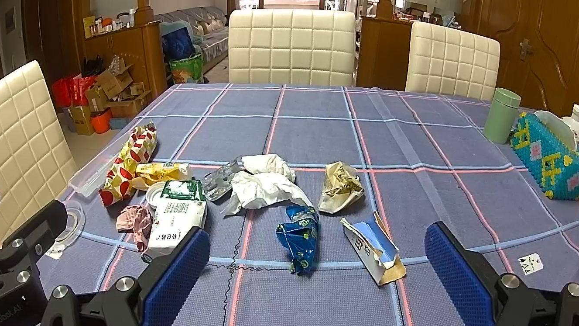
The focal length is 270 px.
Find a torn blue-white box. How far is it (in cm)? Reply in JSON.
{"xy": [376, 249], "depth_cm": 23.9}
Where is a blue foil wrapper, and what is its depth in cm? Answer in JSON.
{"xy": [299, 240], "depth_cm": 23.9}
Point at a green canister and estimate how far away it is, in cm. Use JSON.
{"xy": [501, 116], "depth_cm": 46.6}
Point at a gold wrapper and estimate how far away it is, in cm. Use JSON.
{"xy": [341, 188], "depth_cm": 31.0}
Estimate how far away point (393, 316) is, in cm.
20.2
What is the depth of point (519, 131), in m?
0.451
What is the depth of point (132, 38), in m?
1.767
